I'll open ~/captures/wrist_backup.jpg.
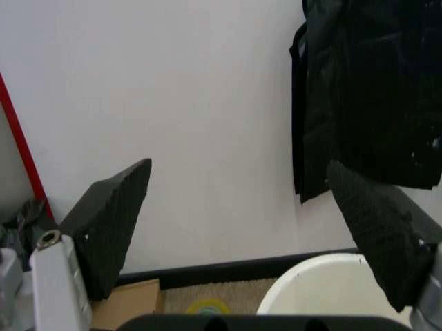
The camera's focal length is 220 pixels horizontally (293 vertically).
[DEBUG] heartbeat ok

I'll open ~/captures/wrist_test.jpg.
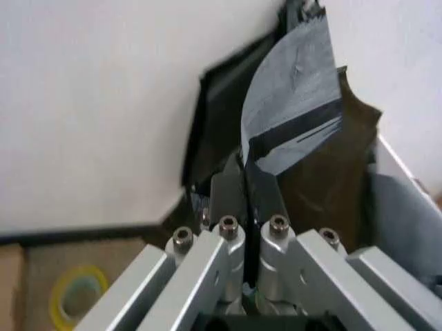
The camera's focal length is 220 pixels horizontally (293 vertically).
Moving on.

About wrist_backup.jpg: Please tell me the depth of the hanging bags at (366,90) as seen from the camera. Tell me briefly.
About 453 millimeters.
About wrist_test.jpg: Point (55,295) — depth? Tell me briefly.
534 millimeters from the camera.
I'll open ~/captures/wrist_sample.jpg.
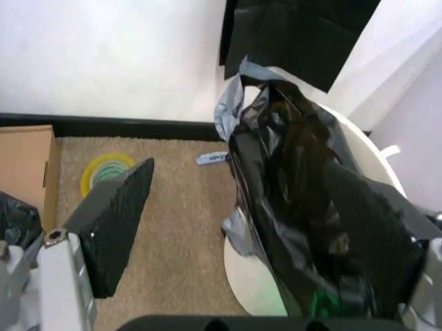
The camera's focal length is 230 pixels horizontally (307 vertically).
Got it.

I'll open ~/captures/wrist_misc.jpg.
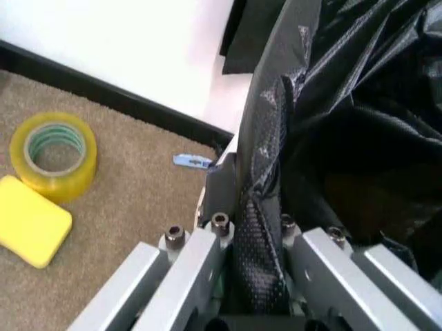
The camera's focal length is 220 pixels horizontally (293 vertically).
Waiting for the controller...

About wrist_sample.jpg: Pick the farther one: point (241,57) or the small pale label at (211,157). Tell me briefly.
My answer is the small pale label at (211,157).
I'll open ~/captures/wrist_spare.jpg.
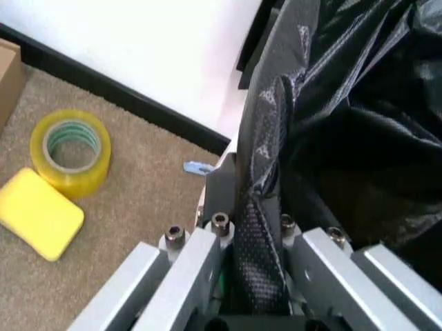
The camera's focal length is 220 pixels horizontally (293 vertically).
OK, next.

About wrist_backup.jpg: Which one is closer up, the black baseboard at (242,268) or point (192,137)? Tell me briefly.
point (192,137)
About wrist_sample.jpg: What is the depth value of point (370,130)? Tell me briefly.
Looks like 833 millimeters.
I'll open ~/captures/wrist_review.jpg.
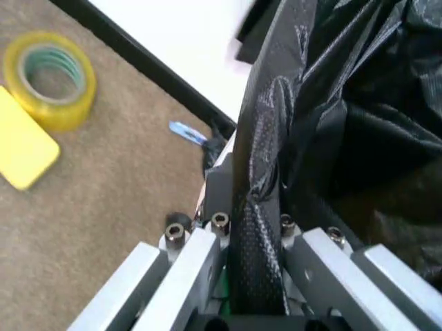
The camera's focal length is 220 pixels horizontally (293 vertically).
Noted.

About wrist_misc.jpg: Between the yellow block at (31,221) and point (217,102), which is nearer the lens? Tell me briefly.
The closer one is the yellow block at (31,221).
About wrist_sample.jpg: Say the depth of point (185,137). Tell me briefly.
Roughly 658 millimeters from the viewpoint.
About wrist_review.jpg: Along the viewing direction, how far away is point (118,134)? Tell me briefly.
It's roughly 448 millimeters from the lens.
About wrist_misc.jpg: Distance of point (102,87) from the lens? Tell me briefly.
About 473 millimeters.
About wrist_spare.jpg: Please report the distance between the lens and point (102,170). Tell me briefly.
Depth: 411 millimeters.
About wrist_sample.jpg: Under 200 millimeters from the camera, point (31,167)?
No.
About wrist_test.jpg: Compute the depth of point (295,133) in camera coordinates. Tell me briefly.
It's 132 millimeters away.
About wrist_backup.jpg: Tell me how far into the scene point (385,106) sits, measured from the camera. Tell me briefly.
Around 461 millimeters.
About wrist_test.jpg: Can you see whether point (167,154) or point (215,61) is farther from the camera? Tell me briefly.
Farther: point (167,154)
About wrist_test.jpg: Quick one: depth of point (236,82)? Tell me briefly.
441 millimeters or so.
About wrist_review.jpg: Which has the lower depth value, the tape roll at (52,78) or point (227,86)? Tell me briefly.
It's the tape roll at (52,78).
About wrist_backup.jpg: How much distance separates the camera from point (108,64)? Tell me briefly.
That's 473 millimeters.
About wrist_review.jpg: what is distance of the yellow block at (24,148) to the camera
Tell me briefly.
Approximately 329 millimeters.
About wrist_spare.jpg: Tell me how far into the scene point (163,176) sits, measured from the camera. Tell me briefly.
It's about 503 millimeters away.
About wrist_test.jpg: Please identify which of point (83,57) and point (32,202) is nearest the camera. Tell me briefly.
Point (83,57), I think.
